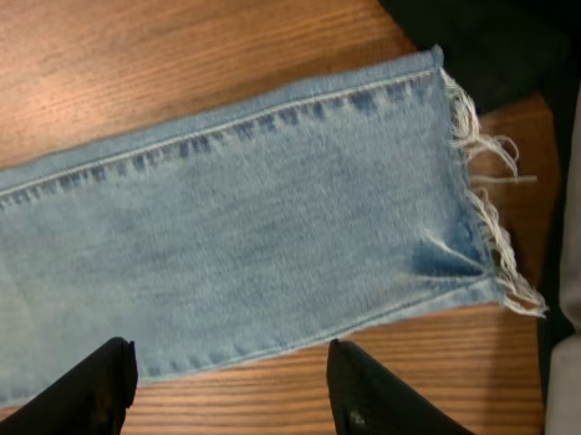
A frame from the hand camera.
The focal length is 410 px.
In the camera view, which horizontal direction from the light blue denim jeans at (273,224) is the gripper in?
Left
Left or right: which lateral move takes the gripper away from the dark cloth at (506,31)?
Left
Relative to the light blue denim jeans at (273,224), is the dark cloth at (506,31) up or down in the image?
Up
